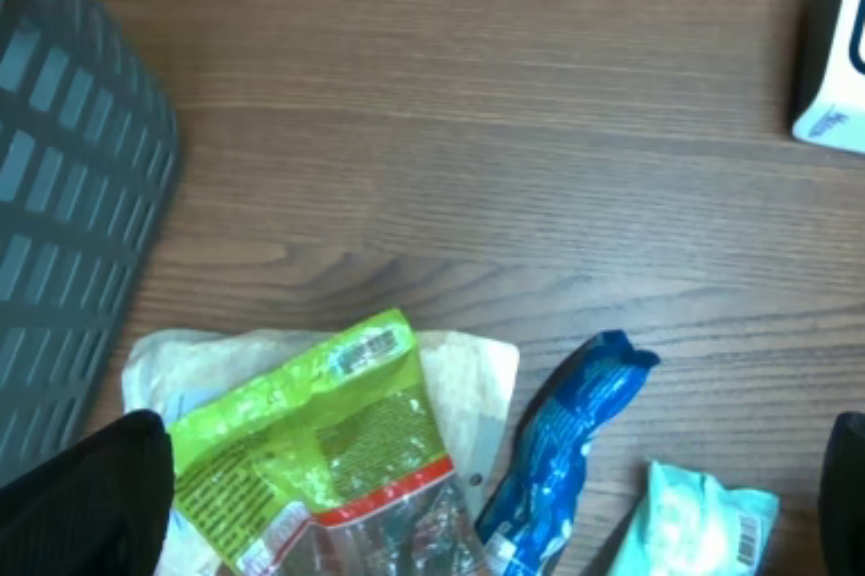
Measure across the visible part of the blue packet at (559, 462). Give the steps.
Real size ≈ 4.1 cm
Edge pixels: (518, 442), (587, 476)
Size in pixels = √((587 − 518)² + (476 − 442)²) = 77 px
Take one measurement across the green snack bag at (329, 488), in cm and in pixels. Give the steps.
Real size ≈ 11.9 cm
Edge pixels: (200, 530), (443, 452)
Size in pixels = √((443 − 200)² + (530 − 452)²) = 255 px
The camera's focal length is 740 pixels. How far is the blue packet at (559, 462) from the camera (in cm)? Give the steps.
Depth = focal length × real size ÷ size in pixels = 740 × 4.1 ÷ 77 = 39.4 cm
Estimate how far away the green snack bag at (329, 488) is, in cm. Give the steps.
Depth = focal length × real size ÷ size in pixels = 740 × 11.9 ÷ 255 = 34.5 cm
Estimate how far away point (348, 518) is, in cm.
35.0
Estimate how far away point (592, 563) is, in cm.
41.7
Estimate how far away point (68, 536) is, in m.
0.07
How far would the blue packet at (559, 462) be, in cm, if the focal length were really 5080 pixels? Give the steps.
Depth = focal length × real size ÷ size in pixels = 5080 × 4.1 ÷ 77 = 270.5 cm
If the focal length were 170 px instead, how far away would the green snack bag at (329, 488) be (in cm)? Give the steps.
Depth = focal length × real size ÷ size in pixels = 170 × 11.9 ÷ 255 = 7.9 cm
